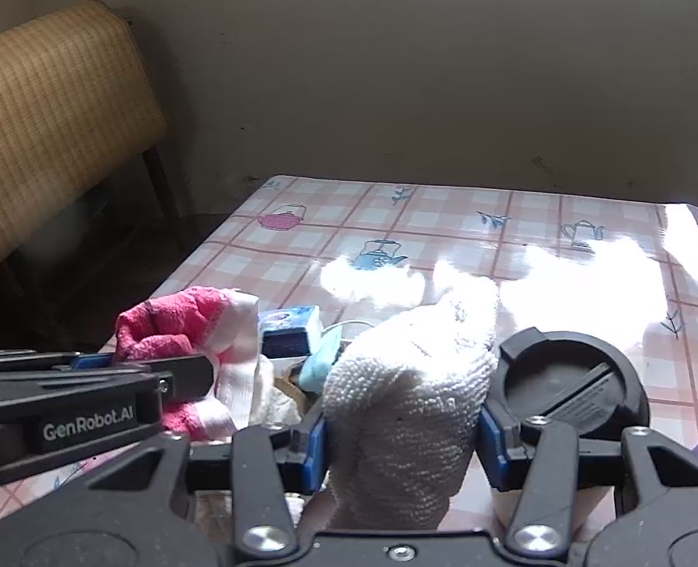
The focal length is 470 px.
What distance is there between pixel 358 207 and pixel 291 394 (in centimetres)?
35.9

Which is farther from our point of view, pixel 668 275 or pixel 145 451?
pixel 668 275

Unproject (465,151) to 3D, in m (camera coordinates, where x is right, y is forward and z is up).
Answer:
(0.285, 1.100, 0.330)

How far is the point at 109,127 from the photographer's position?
943mm

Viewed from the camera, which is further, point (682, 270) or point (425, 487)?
point (682, 270)

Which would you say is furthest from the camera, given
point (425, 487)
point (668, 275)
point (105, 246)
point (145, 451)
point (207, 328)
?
point (105, 246)

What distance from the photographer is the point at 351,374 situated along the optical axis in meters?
0.11

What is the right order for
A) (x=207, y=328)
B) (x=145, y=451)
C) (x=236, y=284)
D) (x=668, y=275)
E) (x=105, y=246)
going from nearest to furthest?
1. (x=145, y=451)
2. (x=207, y=328)
3. (x=668, y=275)
4. (x=236, y=284)
5. (x=105, y=246)

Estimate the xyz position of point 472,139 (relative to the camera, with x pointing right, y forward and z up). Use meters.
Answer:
(0.297, 1.075, 0.357)

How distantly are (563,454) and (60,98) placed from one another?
3.583 ft

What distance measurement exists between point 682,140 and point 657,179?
12.9 centimetres

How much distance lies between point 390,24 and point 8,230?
0.94m

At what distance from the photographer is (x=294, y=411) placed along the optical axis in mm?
259

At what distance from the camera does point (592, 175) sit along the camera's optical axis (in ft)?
3.39

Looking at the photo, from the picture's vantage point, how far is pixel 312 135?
118.7cm

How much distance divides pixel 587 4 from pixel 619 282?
30.40 inches

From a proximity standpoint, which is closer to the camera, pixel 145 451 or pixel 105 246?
pixel 145 451

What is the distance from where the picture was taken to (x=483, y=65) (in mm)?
958

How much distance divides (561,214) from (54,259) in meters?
1.42

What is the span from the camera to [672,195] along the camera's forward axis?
982 mm

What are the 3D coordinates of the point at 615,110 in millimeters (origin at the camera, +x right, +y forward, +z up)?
(618, 913, 416)

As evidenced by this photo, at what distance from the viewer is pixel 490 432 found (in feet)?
0.33

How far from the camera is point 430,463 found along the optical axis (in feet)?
0.35
